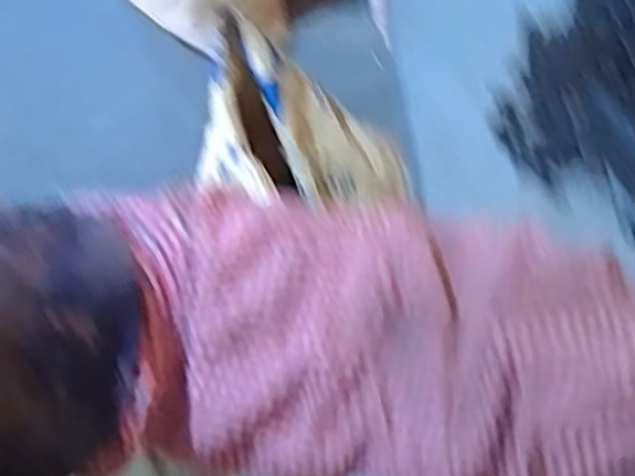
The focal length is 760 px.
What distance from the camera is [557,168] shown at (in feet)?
1.291

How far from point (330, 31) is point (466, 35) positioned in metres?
1.060

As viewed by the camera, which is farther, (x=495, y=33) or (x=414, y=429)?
(x=495, y=33)

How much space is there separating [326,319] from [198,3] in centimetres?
114.7

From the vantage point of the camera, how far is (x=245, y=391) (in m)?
0.295

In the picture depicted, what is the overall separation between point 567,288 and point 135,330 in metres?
0.157

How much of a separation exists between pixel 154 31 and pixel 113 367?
1.680 m

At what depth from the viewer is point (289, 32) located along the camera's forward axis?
1.481 meters

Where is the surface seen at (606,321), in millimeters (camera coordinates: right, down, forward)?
(103, 29, 272)

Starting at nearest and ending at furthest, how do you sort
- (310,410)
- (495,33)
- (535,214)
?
(310,410) → (535,214) → (495,33)

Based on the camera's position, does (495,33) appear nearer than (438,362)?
No

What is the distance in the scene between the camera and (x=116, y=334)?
10.79 inches

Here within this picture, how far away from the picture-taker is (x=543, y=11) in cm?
44.4

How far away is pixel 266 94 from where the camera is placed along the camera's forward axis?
3.685ft

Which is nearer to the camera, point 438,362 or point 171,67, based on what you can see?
point 438,362

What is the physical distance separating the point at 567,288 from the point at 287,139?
0.912 m

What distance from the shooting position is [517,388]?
269 millimetres

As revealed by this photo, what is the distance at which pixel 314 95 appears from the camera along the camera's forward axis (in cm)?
120.1

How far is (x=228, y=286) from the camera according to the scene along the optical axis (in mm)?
297

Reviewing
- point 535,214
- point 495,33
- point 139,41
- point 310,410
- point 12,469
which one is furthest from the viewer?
point 139,41

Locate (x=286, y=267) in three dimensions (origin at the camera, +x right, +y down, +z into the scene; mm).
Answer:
(-12, 11, 298)

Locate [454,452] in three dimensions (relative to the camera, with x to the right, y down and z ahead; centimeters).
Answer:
(4.9, 7.5, 27.9)

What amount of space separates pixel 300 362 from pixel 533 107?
209mm
